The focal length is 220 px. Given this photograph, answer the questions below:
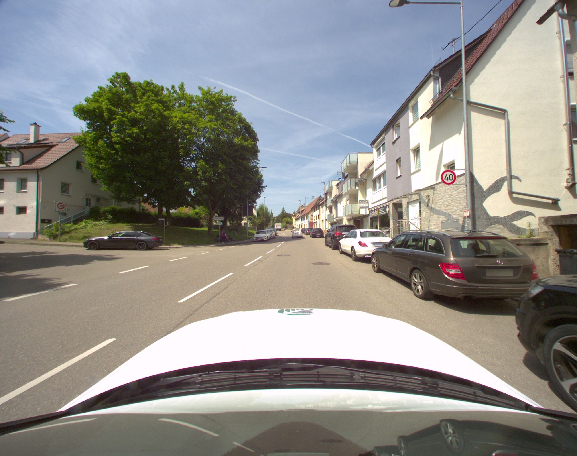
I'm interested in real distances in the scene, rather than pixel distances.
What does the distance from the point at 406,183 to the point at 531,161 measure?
5.33 meters

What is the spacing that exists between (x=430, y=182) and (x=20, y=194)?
3351 centimetres

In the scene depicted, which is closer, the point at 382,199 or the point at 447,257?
the point at 447,257

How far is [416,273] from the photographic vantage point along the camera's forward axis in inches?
183

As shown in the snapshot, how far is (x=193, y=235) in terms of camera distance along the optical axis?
84.2 ft

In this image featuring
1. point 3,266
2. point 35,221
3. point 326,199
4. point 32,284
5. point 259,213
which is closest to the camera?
point 32,284

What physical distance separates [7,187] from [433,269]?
33.6 metres

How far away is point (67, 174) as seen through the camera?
72.8ft

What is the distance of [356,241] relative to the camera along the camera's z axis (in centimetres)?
961

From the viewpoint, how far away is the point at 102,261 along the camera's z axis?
35.4 ft

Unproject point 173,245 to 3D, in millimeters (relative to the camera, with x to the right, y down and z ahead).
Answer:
(-11277, 1756, 20546)

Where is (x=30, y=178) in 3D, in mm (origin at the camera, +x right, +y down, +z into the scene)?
(-24312, -4397, 20043)

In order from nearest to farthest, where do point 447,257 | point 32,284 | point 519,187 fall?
point 447,257 → point 32,284 → point 519,187

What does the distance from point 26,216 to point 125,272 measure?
2199 cm

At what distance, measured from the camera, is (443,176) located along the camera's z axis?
8278mm

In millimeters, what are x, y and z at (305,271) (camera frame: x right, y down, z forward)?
(459, 1611, 7900)

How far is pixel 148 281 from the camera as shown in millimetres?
6471

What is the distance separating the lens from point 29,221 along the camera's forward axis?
1989 centimetres

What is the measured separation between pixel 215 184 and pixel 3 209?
18.9m

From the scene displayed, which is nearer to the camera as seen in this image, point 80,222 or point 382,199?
point 382,199

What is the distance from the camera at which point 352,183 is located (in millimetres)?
23944

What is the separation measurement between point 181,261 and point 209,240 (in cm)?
1402

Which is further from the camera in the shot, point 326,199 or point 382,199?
point 326,199
